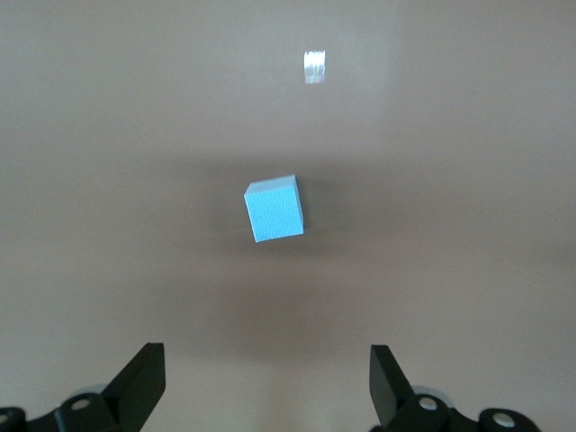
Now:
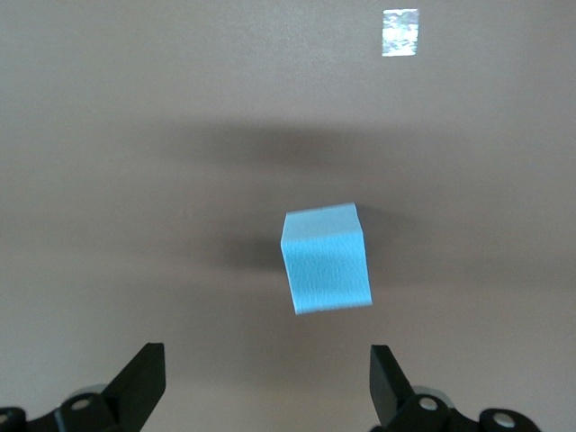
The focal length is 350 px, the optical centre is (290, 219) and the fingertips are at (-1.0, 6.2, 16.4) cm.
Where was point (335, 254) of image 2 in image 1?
[278, 199]
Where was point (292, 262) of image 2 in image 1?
[251, 207]
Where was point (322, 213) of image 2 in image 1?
[273, 181]
